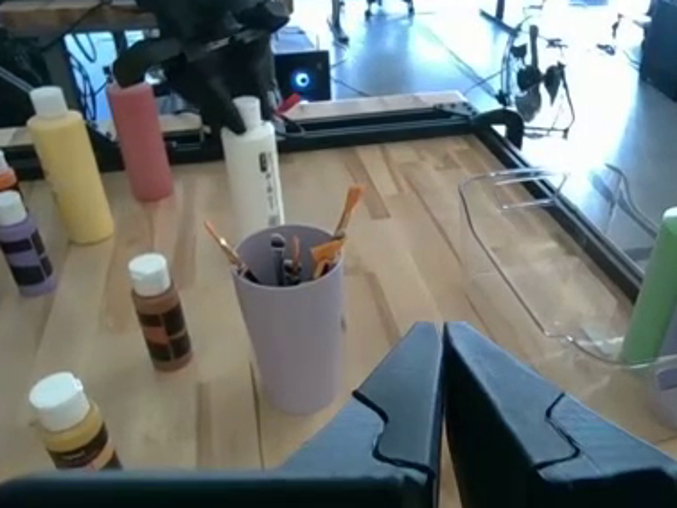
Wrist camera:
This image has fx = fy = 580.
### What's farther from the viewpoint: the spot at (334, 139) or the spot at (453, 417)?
the spot at (334, 139)

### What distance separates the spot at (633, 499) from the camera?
roughly 39 mm

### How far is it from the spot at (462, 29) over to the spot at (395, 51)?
roughly 761 mm

